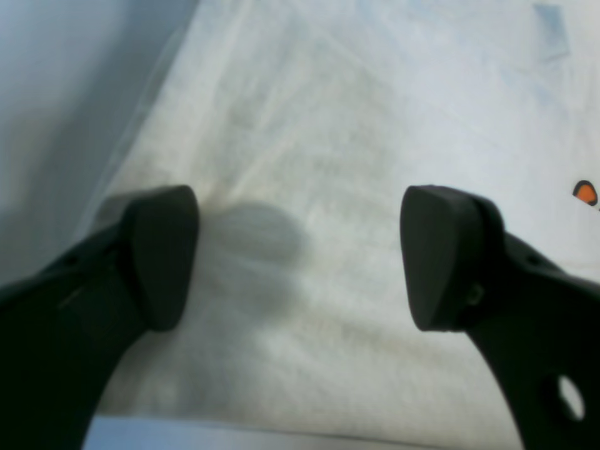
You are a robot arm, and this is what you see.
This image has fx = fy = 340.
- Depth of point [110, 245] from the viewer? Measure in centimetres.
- Around 7.7 centimetres
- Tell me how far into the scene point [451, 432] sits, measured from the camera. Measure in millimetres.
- Around 151 millimetres
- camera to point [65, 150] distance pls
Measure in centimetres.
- Around 11.3 centimetres
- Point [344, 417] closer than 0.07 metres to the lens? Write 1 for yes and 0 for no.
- 0
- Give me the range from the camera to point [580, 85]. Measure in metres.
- Around 0.270 metres
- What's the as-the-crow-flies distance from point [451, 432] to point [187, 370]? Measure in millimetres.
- Around 122 millimetres
